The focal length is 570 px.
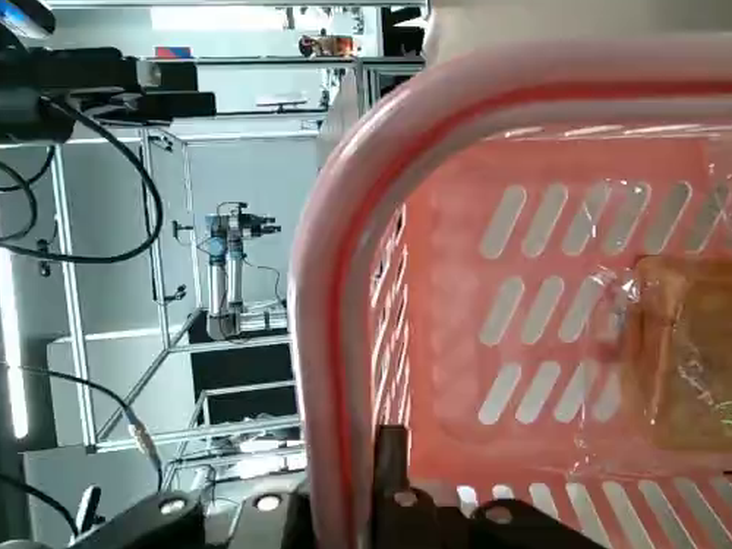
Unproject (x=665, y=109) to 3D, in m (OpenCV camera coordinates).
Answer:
(0.046, -0.025, 0.083)

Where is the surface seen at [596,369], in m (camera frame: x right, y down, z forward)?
(0.111, 0.046, 0.266)

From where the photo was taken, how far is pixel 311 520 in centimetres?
11.0

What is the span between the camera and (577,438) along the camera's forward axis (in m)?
0.27

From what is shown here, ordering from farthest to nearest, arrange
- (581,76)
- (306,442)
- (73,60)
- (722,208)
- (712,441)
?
(73,60) > (712,441) > (722,208) > (306,442) > (581,76)

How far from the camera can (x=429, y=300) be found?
0.849 feet

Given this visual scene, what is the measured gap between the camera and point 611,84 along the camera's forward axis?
81 millimetres

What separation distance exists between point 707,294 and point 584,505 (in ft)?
0.36

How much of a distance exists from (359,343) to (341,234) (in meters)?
0.02

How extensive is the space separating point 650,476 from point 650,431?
2.1cm

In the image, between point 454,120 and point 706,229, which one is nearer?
point 454,120

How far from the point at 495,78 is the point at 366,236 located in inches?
1.26

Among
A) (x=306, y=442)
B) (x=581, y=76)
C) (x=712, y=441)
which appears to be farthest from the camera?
(x=712, y=441)

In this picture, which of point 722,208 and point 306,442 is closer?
point 306,442

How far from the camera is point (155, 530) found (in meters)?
0.10

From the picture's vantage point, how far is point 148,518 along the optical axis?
10.6 centimetres

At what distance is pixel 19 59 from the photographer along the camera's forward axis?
42.9 cm

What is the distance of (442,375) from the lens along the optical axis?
0.27 m

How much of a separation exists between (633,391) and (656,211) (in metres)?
0.09

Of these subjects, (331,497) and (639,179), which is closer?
(331,497)

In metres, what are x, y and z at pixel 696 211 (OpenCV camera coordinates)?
(0.148, -0.028, 0.242)

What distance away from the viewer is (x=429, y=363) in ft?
0.88

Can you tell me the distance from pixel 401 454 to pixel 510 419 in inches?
6.10
